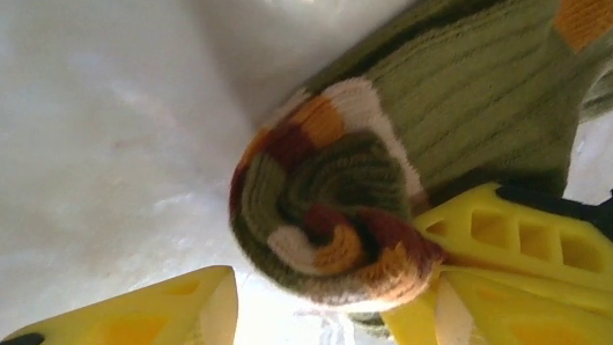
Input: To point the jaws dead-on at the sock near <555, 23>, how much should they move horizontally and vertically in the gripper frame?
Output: 5.6 cm to the right and 4.4 cm up
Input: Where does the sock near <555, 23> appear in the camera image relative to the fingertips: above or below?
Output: above
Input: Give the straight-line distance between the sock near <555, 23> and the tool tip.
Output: 8.5 cm
